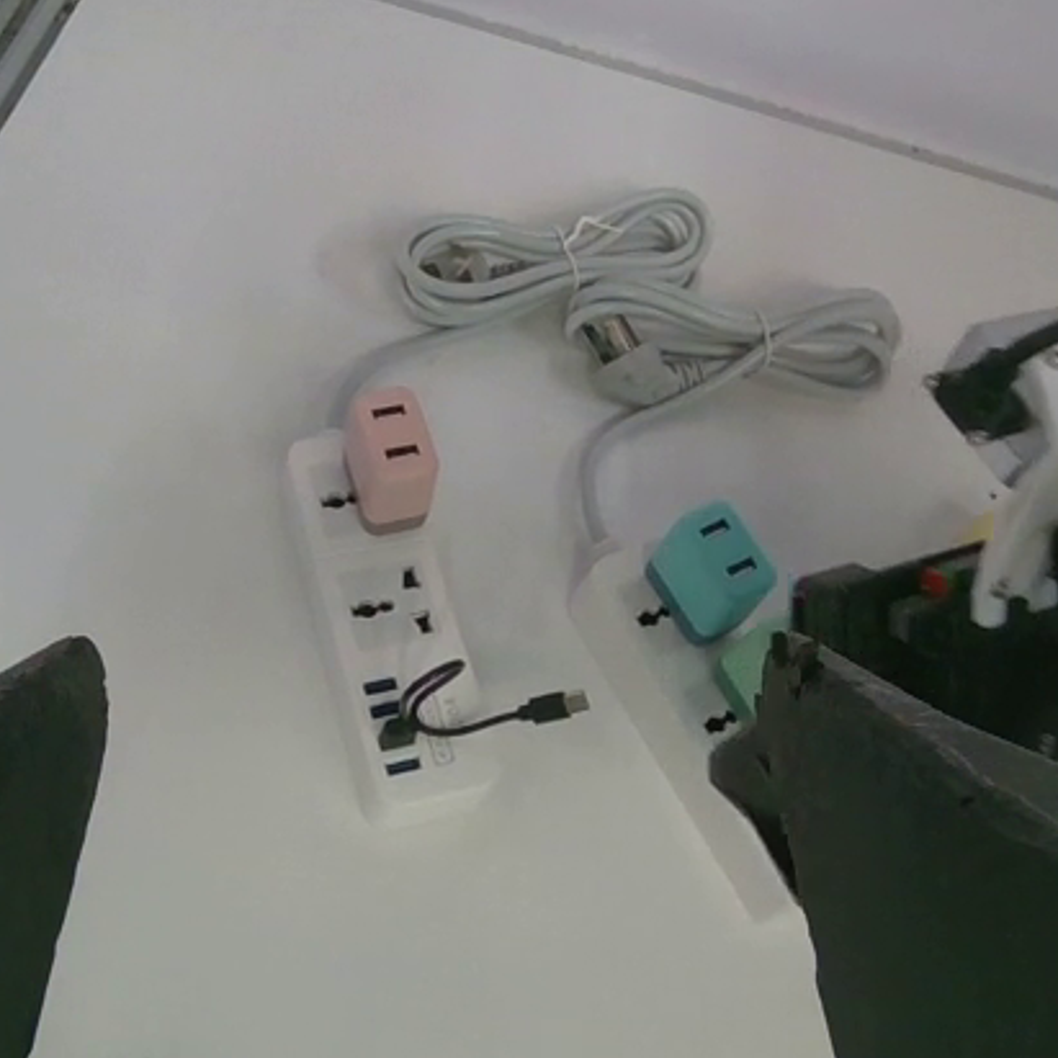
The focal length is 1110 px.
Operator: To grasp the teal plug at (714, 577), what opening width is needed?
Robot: 4.2 cm
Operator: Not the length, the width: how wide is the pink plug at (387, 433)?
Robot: 3.4 cm
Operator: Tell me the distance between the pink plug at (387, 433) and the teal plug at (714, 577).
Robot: 13.3 cm
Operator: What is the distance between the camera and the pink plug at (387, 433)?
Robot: 41.1 cm
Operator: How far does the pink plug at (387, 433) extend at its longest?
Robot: 5.4 cm
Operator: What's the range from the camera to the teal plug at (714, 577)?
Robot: 41.2 cm
